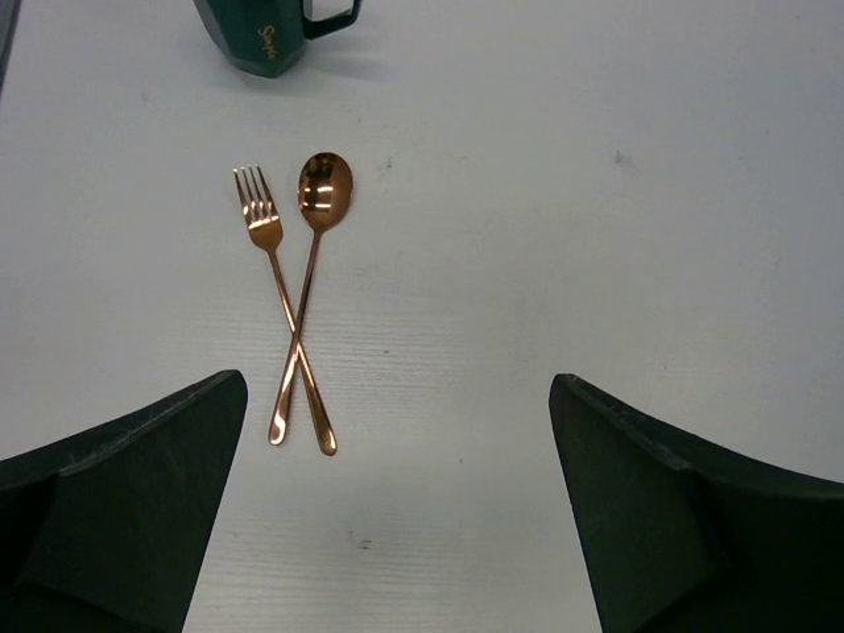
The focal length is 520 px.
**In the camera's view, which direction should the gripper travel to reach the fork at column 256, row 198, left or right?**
Left

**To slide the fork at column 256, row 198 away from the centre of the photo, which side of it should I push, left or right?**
Right

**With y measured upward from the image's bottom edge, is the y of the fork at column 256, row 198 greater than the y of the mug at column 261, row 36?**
No

